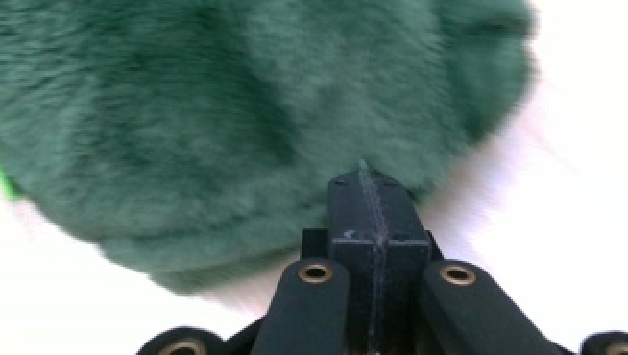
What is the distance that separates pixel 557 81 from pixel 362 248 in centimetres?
11.4

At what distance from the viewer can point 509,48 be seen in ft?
0.333

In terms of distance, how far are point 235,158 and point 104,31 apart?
0.049 m

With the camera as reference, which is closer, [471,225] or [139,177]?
[139,177]

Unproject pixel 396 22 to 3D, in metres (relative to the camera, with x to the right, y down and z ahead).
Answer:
(0.019, -0.035, 0.093)

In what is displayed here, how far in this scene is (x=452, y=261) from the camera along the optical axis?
0.073 metres

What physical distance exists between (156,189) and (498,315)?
72 mm

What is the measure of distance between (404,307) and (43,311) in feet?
0.402

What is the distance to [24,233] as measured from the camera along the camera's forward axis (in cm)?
15.0

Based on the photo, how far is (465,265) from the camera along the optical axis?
0.073m

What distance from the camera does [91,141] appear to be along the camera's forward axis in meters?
0.088

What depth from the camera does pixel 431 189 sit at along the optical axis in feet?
0.412

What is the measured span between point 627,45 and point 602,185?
0.192ft

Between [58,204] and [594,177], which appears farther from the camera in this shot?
[594,177]

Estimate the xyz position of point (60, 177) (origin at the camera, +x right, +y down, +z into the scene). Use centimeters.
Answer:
(-5.3, 0.0, 8.8)

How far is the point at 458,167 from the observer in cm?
13.7

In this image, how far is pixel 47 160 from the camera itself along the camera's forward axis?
0.289 ft

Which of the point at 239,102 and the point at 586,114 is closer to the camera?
the point at 239,102

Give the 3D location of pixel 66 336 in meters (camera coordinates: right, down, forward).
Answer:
(-0.078, 0.050, 0.132)

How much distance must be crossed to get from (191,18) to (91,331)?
0.330 ft

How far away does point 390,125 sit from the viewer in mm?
101
